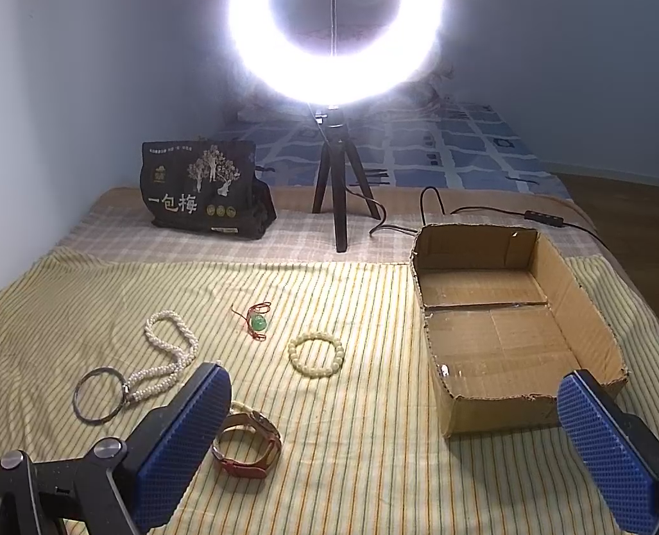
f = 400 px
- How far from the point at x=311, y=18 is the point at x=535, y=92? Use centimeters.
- About 153.8 centimeters.
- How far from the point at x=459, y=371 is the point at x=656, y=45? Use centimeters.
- About 203.3 centimeters.
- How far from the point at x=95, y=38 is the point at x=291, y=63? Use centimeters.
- About 51.8 centimeters.
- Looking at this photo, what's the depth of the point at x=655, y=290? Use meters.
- Depth: 0.909 meters.
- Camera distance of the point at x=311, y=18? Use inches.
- About 17.6 inches.
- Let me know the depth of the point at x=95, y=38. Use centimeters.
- Looks like 62.2 centimeters.
